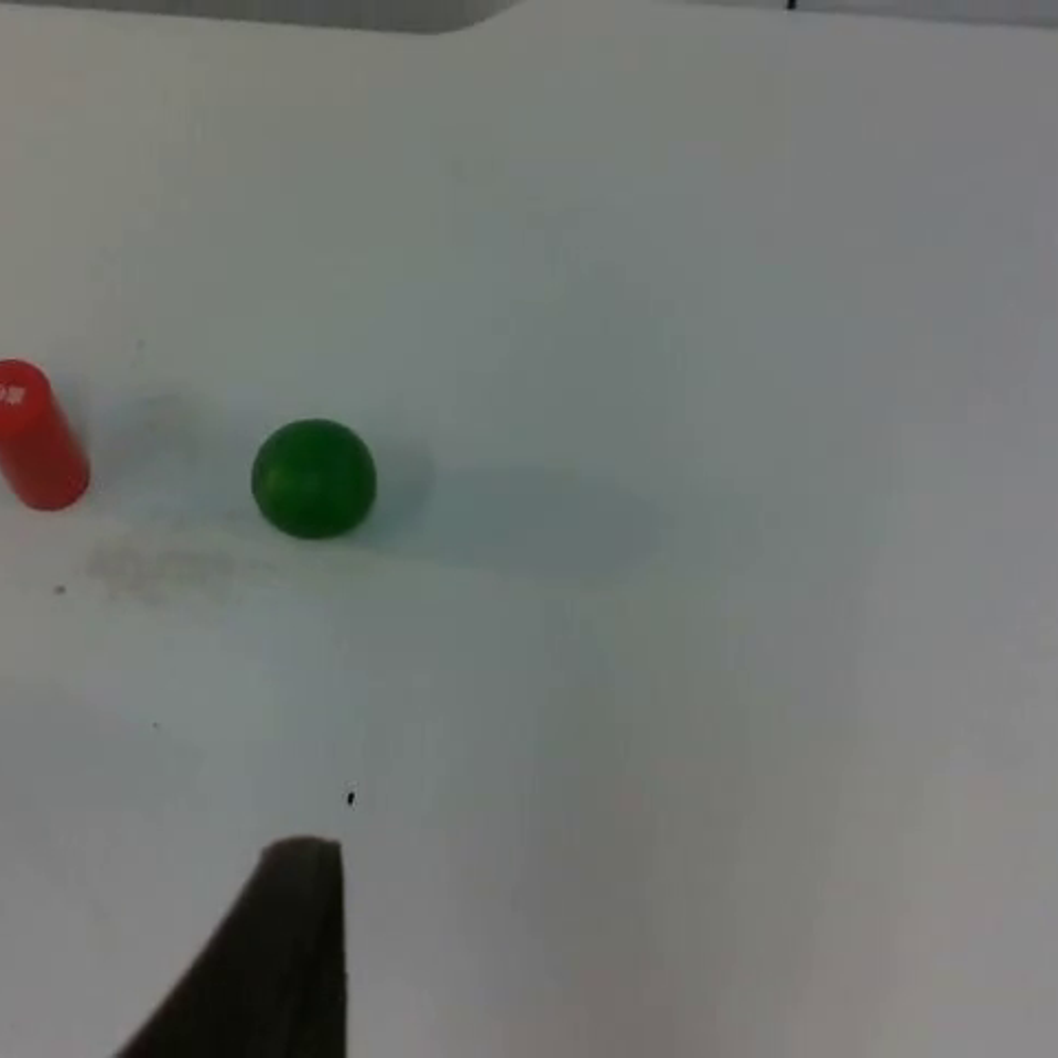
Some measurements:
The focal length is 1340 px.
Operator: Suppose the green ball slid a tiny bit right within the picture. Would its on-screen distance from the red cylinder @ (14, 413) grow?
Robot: yes
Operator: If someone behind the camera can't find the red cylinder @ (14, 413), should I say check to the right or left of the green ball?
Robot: left
